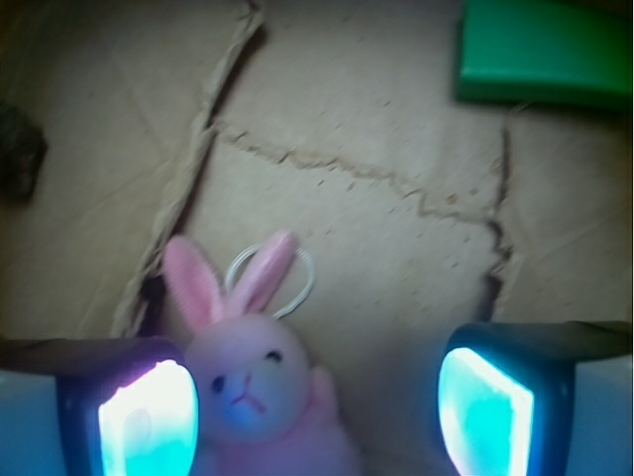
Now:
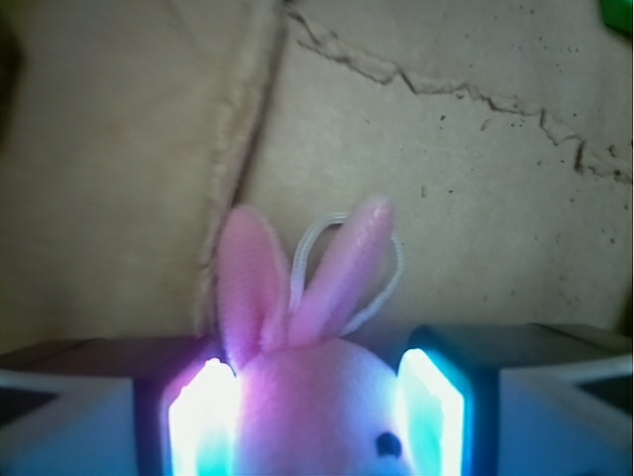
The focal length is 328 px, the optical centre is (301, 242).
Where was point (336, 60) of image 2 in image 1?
[247, 150]
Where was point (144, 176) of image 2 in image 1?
[124, 226]
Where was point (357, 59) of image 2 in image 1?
[261, 148]
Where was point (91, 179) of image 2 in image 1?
[91, 229]
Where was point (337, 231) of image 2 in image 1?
[252, 257]
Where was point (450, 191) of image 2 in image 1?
[328, 232]
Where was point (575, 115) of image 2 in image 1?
[419, 175]
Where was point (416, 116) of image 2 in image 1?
[302, 183]
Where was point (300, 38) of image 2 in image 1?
[225, 136]
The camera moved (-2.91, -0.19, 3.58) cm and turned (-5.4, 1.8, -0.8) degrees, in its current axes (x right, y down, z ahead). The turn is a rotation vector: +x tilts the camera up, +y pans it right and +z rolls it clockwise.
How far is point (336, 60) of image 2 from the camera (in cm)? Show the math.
Match in image 1: (247, 150)
Lens distortion: small
Corrected for the turn = (247, 150) rotated by (5.4, -1.8, 0.8) degrees = (236, 114)
Disparity in x = 236 - 336 = -100 px
Pixels from centre = 236 - 301 = -65 px
Depth = (focal length × move right - pixels from centre × move ahead) / disparity = (328 × (-2.91) - (-65) × 3.58) / (-100) = (-954.48 - (-232.7)) / (-100) = -721.78 / (-100) = 7.2 cm
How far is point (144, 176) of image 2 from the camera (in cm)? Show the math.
Match in image 1: (124, 226)
Lens distortion: small
Corrected for the turn = (124, 226) rotated by (5.4, -1.8, 0.8) degrees = (109, 192)
Disparity in x = 109 - 144 = -35 px
Pixels from centre = 109 - 301 = -192 px
Depth = (focal length × move right - pixels from centre × move ahead) / disparity = (328 × (-2.91) - (-192) × 3.58) / (-35) = (-954.48 - (-687.36)) / (-35) = -267.12 / (-35) = 7.6 cm
